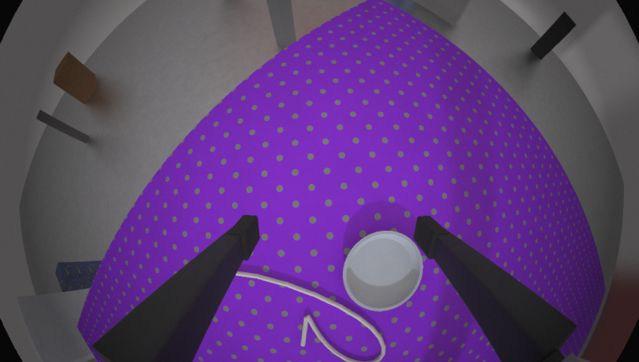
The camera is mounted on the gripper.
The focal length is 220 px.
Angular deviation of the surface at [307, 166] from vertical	90 degrees
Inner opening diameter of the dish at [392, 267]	0.091 metres
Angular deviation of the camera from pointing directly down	12 degrees
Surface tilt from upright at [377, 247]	90 degrees
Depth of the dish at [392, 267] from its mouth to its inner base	0.013 metres
